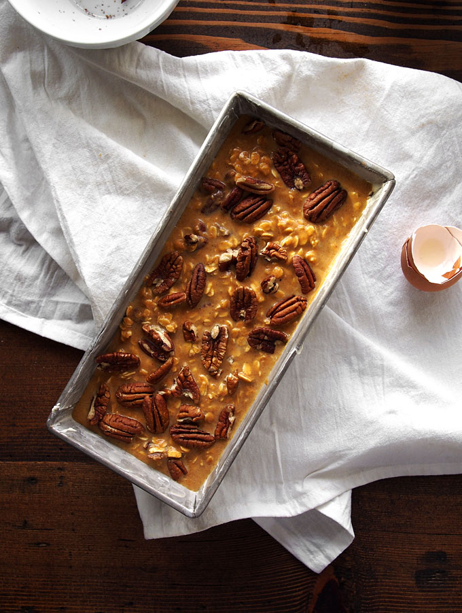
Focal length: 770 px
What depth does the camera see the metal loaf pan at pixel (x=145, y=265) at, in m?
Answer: I'd say 0.518 metres.
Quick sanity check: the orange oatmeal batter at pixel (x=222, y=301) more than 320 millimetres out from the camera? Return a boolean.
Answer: True
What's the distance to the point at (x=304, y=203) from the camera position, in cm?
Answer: 52.4 centimetres, roughly.
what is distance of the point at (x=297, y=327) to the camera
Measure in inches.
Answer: The depth is 20.2 inches.
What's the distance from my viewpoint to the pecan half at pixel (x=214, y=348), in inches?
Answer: About 20.4 inches.
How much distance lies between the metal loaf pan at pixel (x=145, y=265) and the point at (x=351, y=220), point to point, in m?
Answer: Looks like 0.142 metres.
